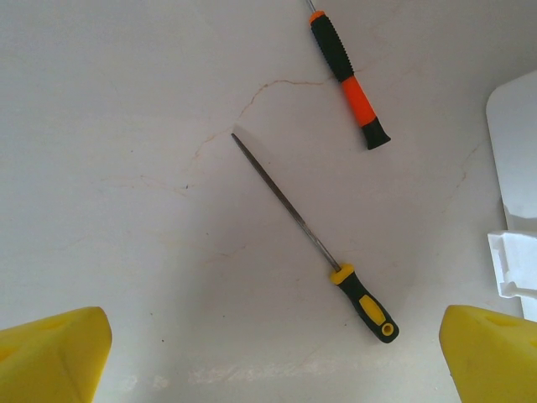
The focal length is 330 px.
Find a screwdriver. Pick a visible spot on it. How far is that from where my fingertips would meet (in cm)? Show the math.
Where the fingertips would meet: at (274, 323), depth ≈ 9.4 cm
Screwdriver: at (370, 310), depth ≈ 21.3 cm
Ahead = object depth - fingertip depth = 21.3 - 9.4 = 11.9 cm
Right of the fingertips ≈ 6.4 cm
Down from the fingertips ≈ 3.6 cm
Straight-line distance = √(ahead² + right² + down²) = √(11.9² + 6.4² + 3.6²) = 14.0 cm
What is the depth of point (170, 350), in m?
0.205
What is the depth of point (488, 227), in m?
0.242
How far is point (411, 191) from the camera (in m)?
0.231
